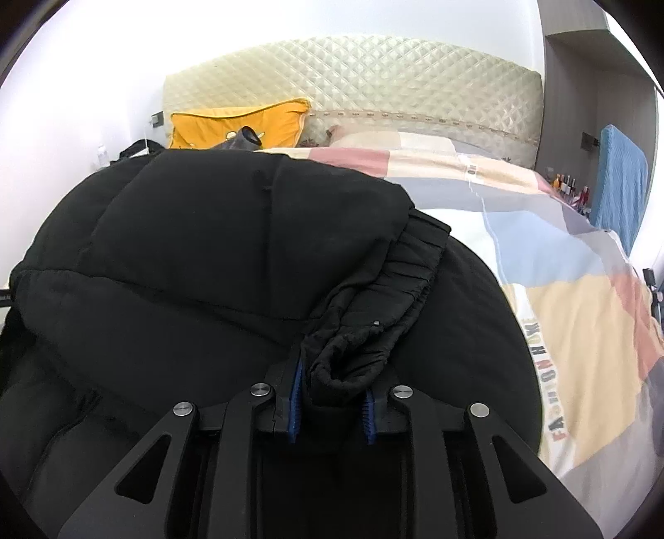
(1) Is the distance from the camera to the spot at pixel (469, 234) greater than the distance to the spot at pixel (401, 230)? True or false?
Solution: True
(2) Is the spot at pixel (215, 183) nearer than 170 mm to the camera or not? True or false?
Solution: True
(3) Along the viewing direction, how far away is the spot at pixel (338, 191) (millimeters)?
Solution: 103
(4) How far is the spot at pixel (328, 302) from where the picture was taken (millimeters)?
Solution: 93
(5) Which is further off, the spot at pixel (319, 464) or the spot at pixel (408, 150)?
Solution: spot at pixel (408, 150)
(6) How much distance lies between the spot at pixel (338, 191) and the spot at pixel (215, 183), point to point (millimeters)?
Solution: 57
